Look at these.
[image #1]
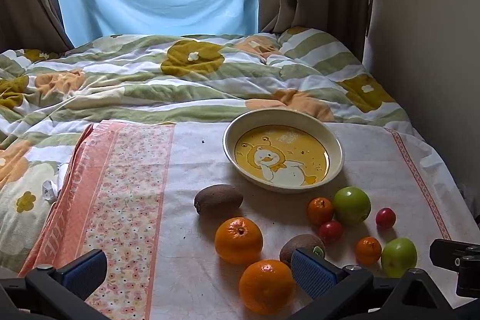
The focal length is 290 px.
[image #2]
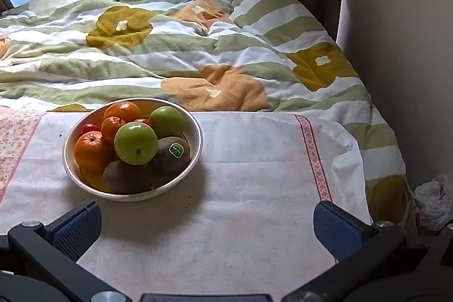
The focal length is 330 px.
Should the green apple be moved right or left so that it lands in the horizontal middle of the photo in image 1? left
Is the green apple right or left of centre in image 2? left
